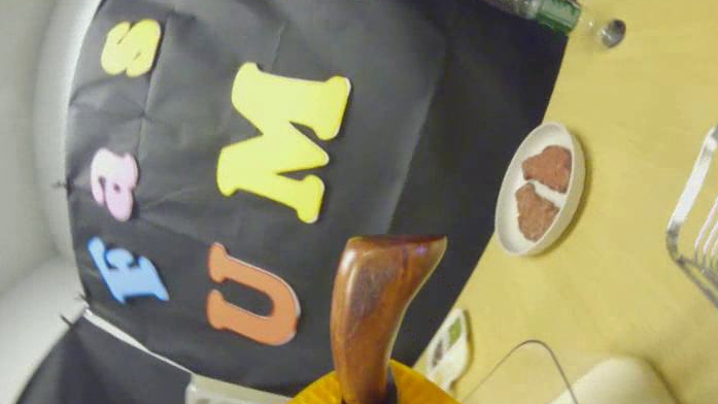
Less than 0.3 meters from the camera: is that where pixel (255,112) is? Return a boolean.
false
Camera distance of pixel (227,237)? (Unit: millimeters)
806
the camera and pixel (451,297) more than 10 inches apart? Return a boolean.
true
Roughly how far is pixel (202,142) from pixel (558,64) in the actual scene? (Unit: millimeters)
843
